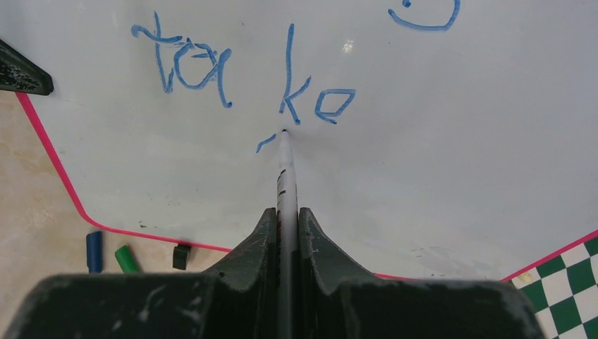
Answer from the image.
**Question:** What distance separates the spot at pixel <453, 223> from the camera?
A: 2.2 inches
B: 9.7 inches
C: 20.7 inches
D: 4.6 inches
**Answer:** B

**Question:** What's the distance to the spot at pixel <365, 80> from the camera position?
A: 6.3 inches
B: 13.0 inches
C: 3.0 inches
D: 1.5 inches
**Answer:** A

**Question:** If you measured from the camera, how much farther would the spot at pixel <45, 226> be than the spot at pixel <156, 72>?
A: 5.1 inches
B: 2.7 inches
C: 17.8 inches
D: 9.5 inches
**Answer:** A

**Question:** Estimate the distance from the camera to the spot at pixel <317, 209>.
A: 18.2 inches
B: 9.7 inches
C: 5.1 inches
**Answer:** B

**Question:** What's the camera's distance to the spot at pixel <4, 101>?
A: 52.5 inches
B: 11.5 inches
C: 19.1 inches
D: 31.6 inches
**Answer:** B

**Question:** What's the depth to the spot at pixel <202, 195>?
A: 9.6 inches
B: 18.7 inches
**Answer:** A

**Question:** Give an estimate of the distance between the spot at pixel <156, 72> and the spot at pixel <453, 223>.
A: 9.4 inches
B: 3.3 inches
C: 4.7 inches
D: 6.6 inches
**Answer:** A

